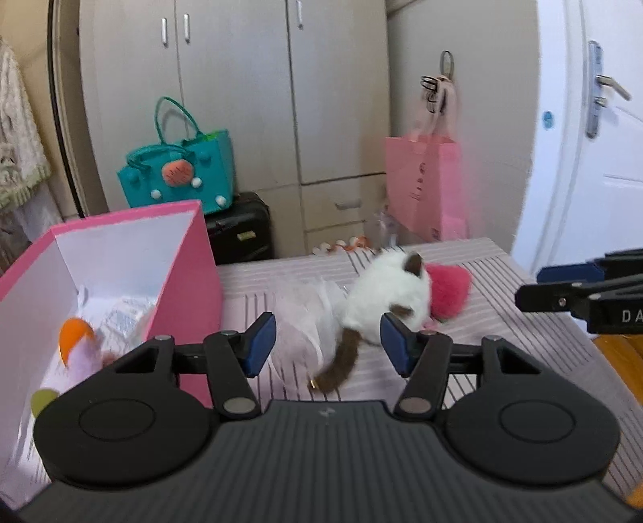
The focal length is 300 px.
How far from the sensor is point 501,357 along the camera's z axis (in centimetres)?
8.1

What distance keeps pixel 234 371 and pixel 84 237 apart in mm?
298

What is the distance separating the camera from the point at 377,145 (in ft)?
3.448

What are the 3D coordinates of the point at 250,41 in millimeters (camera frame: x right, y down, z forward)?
(-232, -642, 747)

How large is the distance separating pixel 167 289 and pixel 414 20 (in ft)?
3.288

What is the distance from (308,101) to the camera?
2.956 feet

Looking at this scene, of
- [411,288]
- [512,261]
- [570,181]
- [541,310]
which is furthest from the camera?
[570,181]

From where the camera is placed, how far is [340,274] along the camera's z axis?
1.134 ft

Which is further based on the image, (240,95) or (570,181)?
(240,95)

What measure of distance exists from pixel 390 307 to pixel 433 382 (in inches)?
6.17

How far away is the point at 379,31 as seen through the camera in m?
0.828

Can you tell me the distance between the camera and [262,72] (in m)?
0.811

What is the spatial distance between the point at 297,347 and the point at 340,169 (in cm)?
91.6

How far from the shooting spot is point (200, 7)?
63.5 centimetres

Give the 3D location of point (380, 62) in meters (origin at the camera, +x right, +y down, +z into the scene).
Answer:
(0.194, -0.652, 0.892)

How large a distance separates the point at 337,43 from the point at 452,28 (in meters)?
0.403

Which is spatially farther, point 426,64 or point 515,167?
point 426,64

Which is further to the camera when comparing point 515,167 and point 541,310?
point 515,167

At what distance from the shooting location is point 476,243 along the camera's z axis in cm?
39.9

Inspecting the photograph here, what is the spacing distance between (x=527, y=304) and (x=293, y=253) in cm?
105.1

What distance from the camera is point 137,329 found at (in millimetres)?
210

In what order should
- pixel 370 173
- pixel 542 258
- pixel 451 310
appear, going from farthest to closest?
pixel 370 173, pixel 542 258, pixel 451 310

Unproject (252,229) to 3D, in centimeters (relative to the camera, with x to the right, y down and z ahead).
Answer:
(-20.7, -5.6, 83.3)
